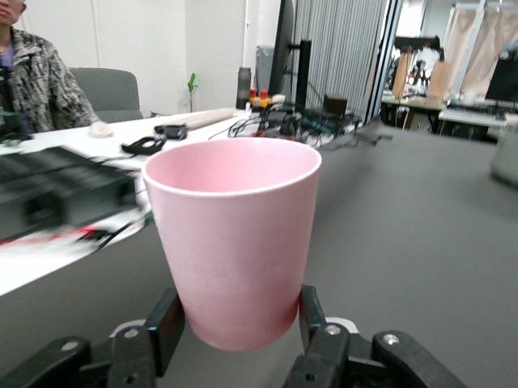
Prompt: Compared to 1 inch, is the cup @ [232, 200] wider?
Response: Yes

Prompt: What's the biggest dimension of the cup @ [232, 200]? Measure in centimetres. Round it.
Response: Around 9 centimetres, longest side.

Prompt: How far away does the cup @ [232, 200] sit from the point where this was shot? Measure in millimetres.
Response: The depth is 88 millimetres.

